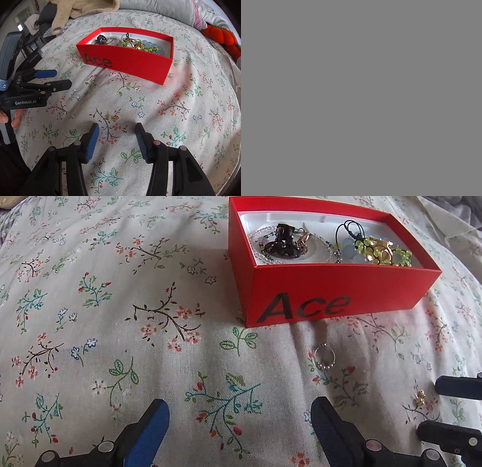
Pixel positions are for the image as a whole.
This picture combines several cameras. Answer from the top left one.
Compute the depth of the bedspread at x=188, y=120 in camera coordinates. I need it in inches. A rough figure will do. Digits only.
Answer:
4
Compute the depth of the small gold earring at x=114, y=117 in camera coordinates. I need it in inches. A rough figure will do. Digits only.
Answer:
5
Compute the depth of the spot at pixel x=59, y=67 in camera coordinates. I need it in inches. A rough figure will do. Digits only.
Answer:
8
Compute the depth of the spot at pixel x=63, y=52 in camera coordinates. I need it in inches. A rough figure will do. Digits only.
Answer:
10
